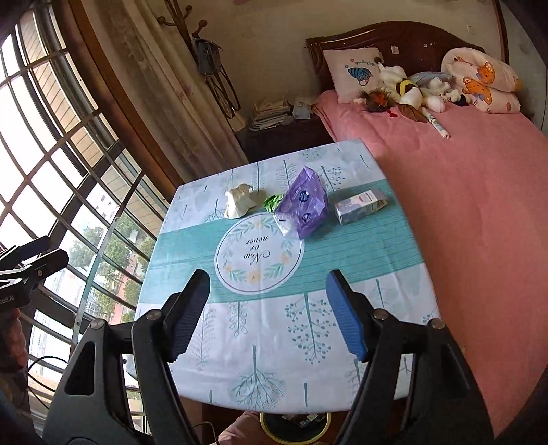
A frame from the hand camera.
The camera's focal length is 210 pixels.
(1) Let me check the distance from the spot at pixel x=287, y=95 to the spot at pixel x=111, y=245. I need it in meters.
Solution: 1.406 meters
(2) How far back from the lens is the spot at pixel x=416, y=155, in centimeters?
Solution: 65.4 centimeters
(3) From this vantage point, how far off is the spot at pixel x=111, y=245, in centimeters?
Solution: 65.1 centimeters
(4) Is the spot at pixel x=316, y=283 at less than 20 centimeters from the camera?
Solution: no
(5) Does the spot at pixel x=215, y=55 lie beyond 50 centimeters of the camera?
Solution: yes
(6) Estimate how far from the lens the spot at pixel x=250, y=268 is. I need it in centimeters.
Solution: 43.4 centimeters
